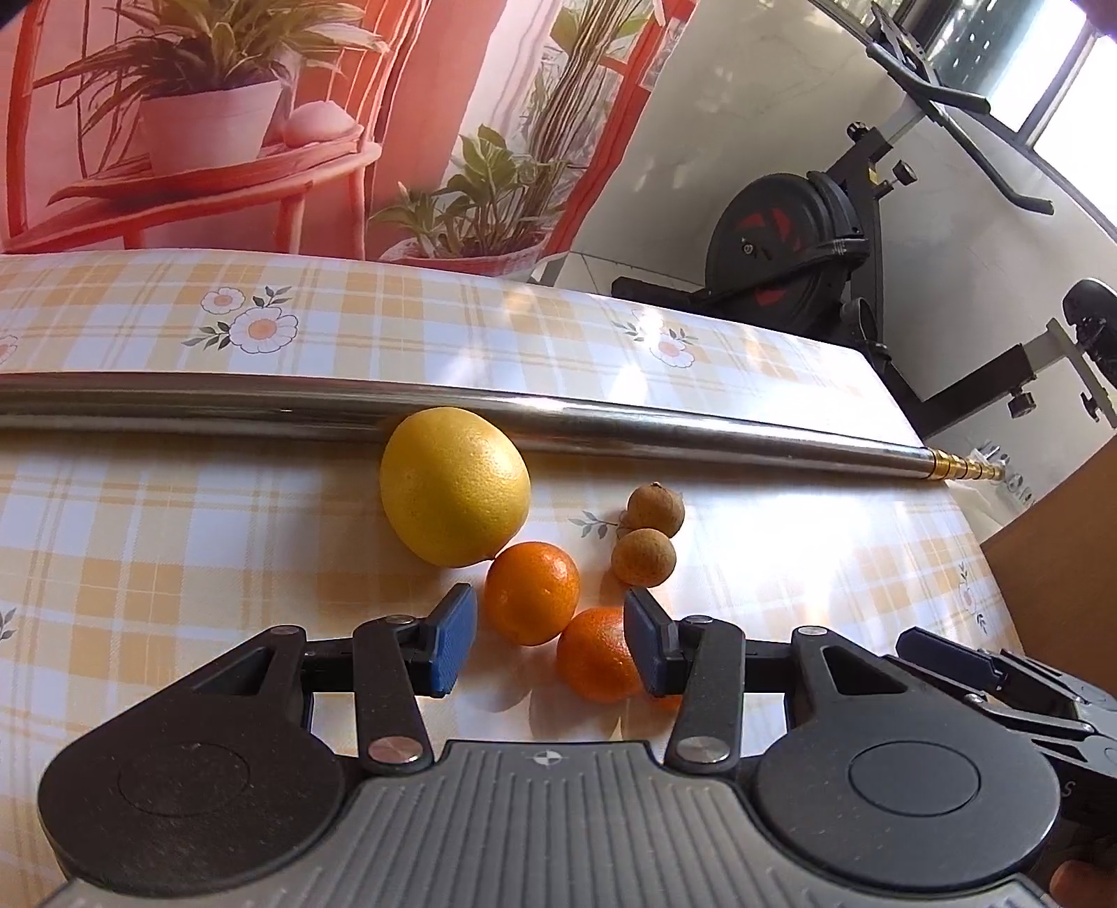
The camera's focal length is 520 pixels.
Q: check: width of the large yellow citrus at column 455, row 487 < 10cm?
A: Yes.
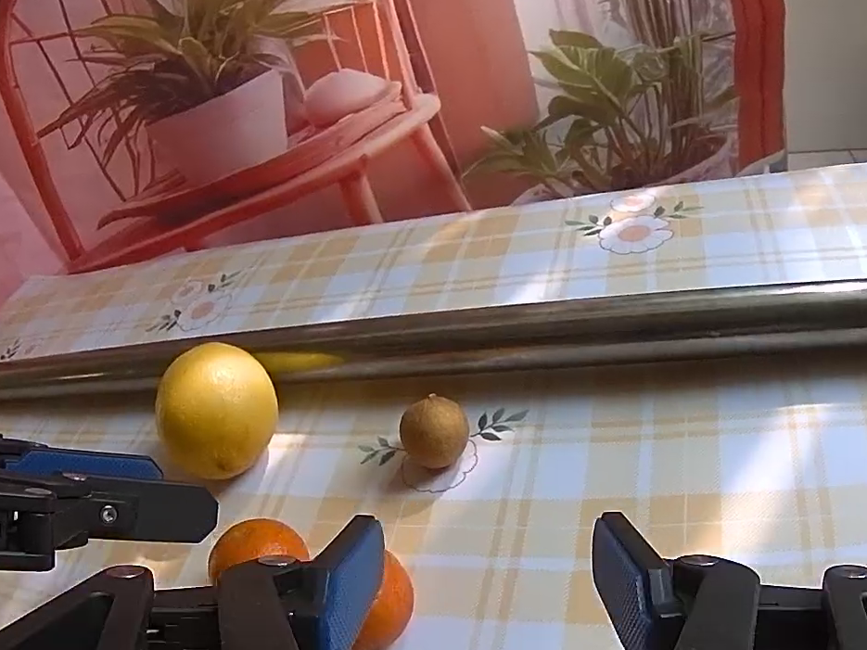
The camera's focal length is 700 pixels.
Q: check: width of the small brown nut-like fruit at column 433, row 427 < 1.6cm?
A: No.
